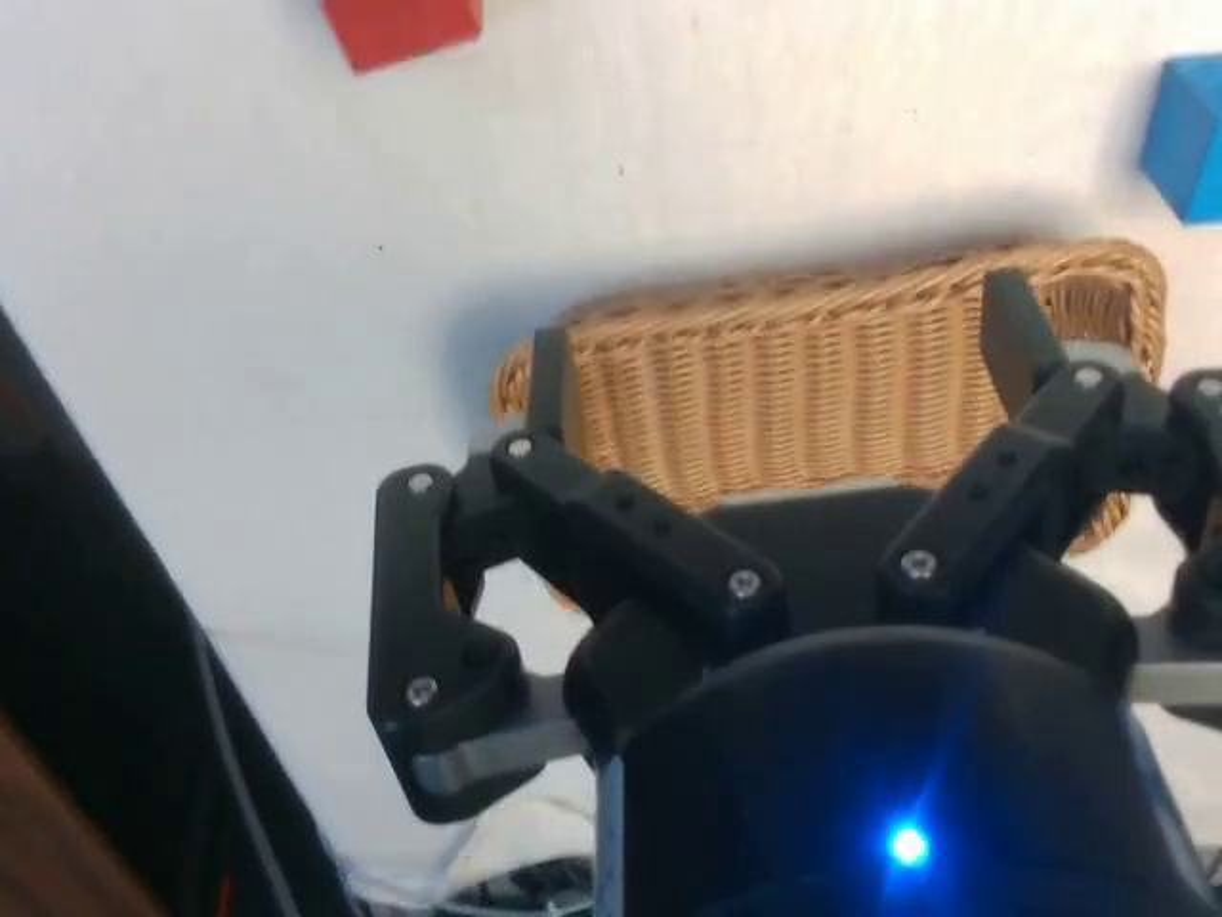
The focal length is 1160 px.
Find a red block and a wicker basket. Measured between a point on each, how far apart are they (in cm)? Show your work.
Red block: pixel (379, 33), depth ~ 40.2 cm
Wicker basket: pixel (795, 381), depth ~ 57.6 cm
Difference across the image ~ 20.0 cm
Depth difference = 57.6 - 40.2 = 17.4 cm
Straight-line distance = sqrt(difference across the image**2 + depth difference**2) = sqrt(20.0**2 + 17.4**2) = 26.5 cm
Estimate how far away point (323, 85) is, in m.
0.468
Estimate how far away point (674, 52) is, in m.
0.466
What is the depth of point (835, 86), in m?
0.480
